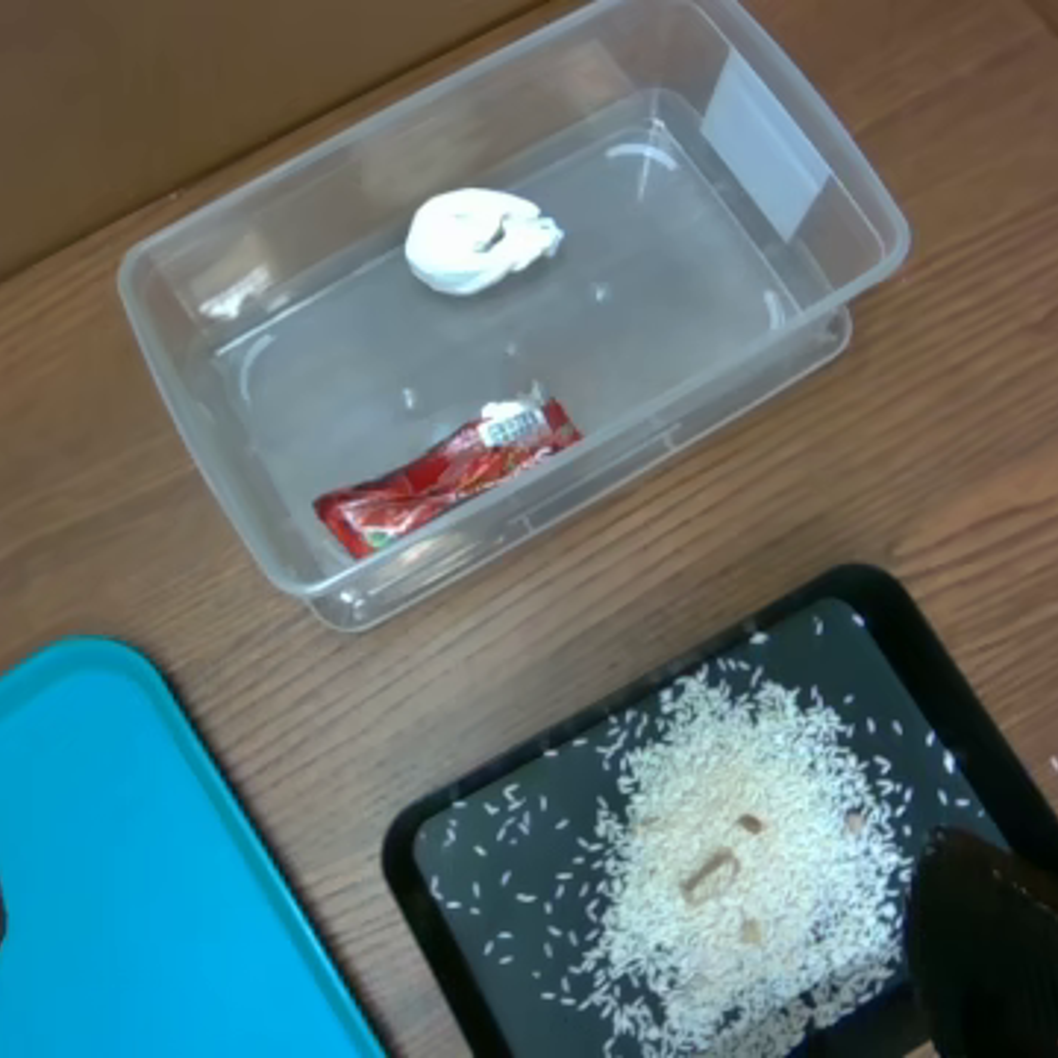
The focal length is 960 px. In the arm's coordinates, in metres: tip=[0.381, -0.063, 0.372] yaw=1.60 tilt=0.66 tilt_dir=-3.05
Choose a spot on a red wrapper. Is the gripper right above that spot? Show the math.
Red wrapper: at (524, 427)
Where the gripper would land: (486, 774)
Error right in the picture ~ 0.020 m
Error up in the picture ~ 0.173 m
Picture right, in the arm's axes = (cos(yaw), sin(yaw)) = (cos(1.60), sin(1.60)) = (-0.029, 1.000)
Picture up, in the arm's axes = (-sin(yaw), cos(yaw)) = (-1.000, -0.029)
Move = error right * picture right + error up * picture up = 0.020 * (-0.029, 1.000) + 0.173 * (-1.000, -0.029) = (-0.174, 0.015) m
Target = tip + move = (0.381, -0.063) + (-0.174, 0.015) = (0.207, -0.048) m
Distance to move = sqrt((-0.174)**2 + 0.015**2) = 0.175 m
Lined up (within 0.02 m)? 0.175 >= 0.02, so no
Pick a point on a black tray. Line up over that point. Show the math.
Black tray: at (844, 642)
Where the gripper would land: (486, 774)
Error right in the picture ~ 0.177 m
Error up in the picture ~ 0.065 m
Picture right, in the arm's axes = (cos(yaw), sin(yaw)) = (cos(1.60), sin(1.60)) = (-0.029, 1.000)
Picture up, in the arm's axes = (-sin(yaw), cos(yaw)) = (-1.000, -0.029)
Move = error right * picture right + error up * picture up = 0.177 * (-0.029, 1.000) + 0.065 * (-1.000, -0.029) = (-0.070, 0.175) m
Target = tip + move = (0.381, -0.063) + (-0.070, 0.175) = (0.311, 0.112) m
Distance to move = sqrt((-0.070)**2 + 0.175**2) = 0.188 m
Already lined up (within 0.02 m)? 0.188 >= 0.02, so no
